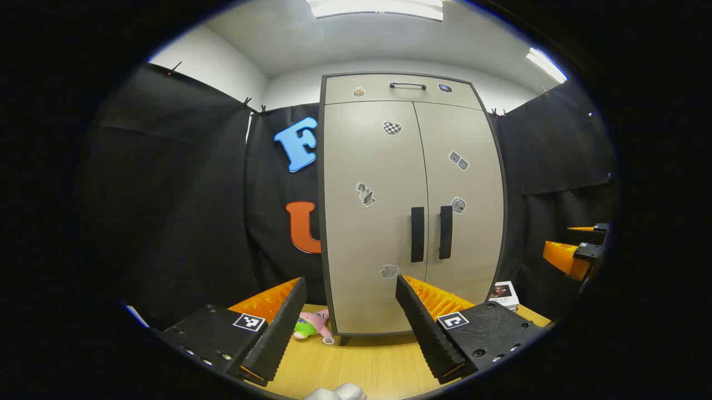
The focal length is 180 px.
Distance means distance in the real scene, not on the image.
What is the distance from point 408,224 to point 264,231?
764 millimetres

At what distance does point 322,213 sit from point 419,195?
0.240 metres

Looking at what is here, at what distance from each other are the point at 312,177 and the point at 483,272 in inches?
33.82

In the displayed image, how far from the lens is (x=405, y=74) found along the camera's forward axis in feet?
1.406

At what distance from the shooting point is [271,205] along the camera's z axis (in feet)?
2.843

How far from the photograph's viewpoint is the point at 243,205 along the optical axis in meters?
0.860

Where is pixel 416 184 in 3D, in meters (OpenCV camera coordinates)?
(0.154, -0.051, 0.414)

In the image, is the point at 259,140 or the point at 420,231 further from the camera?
the point at 259,140

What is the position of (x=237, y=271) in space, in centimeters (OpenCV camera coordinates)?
(-59.1, 40.2, 70.2)

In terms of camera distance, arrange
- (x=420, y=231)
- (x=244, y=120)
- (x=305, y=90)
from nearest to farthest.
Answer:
(x=420, y=231) < (x=244, y=120) < (x=305, y=90)

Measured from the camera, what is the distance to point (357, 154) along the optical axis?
1.384 feet

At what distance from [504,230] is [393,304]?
405 millimetres

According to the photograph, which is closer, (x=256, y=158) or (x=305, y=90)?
(x=256, y=158)

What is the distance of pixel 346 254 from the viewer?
0.418 metres

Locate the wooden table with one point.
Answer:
[367, 364]

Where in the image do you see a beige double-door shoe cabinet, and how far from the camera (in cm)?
(409, 206), 41.4 cm

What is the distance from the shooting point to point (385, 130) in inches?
16.61

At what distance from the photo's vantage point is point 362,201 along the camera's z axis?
41.9 centimetres

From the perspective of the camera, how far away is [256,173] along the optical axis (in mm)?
870
